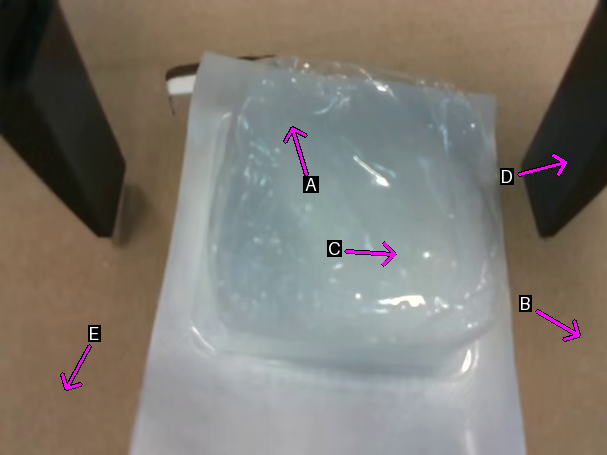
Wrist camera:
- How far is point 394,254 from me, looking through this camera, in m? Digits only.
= 0.107
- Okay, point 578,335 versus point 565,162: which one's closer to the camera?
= point 565,162
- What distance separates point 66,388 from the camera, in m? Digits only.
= 0.106
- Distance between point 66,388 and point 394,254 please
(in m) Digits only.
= 0.064
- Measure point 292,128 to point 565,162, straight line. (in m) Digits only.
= 0.050
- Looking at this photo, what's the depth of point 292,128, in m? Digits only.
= 0.110
